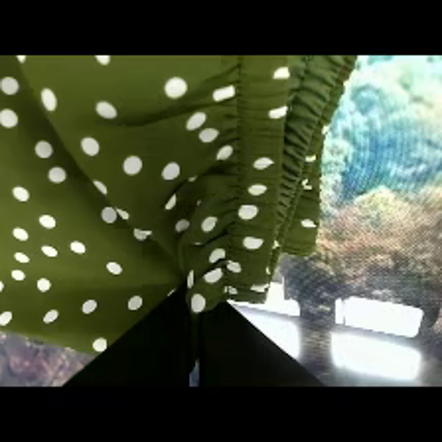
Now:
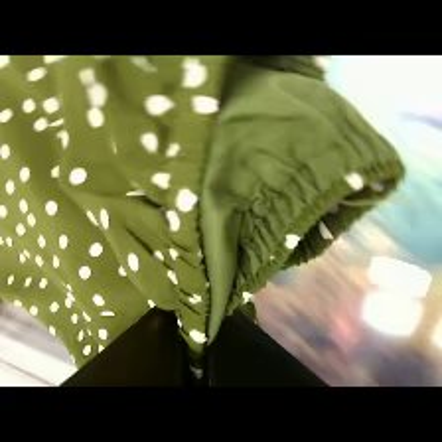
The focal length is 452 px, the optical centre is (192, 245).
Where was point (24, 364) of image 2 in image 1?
out of view
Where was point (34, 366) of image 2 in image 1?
out of view
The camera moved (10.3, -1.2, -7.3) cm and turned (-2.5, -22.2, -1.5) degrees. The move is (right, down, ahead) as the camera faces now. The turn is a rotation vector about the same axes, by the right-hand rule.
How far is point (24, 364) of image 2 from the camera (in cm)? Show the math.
In image 1: out of view, so can't triangulate
Depth by eye ≈ 47.2 cm
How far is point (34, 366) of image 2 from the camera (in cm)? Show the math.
In image 1: out of view, so can't triangulate
Depth by eye ≈ 46.2 cm
